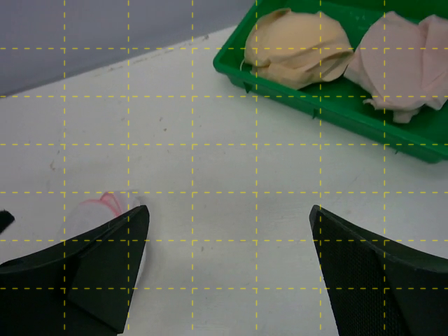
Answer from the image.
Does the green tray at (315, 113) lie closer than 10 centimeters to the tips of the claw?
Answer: No.
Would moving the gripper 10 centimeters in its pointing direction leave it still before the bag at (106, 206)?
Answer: Yes.
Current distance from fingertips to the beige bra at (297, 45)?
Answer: ~35.3 centimeters.
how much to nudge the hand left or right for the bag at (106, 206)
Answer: Left 21.9 centimeters.
